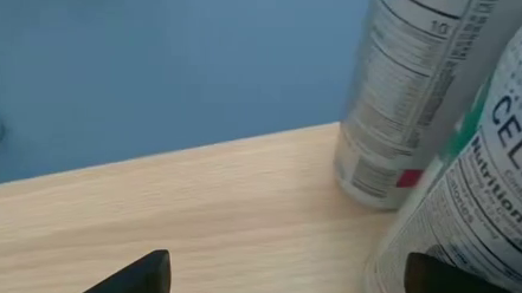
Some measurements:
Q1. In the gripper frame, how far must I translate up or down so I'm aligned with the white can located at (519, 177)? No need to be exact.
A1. Up: 3 cm

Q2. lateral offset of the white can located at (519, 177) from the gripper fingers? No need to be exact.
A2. Right: 4 cm

